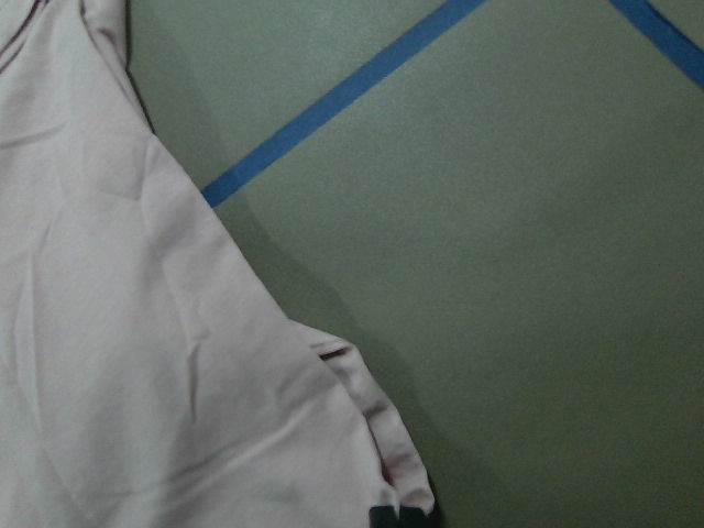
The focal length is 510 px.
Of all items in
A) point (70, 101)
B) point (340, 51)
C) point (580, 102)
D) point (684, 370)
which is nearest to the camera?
point (684, 370)

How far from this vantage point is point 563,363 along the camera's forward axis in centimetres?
16.4

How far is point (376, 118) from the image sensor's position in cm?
19.4

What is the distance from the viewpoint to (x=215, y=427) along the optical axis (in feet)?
0.604

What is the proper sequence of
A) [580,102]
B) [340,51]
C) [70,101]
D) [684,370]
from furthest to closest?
[70,101] > [340,51] > [580,102] > [684,370]

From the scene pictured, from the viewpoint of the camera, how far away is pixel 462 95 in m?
0.188

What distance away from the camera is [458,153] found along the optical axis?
185mm

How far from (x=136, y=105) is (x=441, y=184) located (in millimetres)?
137

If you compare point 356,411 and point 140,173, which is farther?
point 140,173

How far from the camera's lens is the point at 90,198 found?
21.5cm

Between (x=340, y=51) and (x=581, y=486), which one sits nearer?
(x=581, y=486)

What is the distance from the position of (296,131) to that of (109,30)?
0.107 m

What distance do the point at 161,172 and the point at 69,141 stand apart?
51 mm

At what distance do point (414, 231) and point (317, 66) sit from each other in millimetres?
80

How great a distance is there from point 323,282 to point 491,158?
75 mm

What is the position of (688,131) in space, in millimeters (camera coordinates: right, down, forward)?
(111, -43, 168)

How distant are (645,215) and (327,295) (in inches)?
4.35

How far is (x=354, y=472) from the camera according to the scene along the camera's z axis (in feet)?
0.553

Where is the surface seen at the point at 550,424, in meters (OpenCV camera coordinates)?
(0.063, 0.052, 0.162)

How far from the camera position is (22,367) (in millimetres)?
209

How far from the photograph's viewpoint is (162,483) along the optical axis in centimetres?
18.6

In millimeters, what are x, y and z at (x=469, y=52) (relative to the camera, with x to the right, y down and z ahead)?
(43, -79, 191)

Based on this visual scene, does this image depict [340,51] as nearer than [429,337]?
No
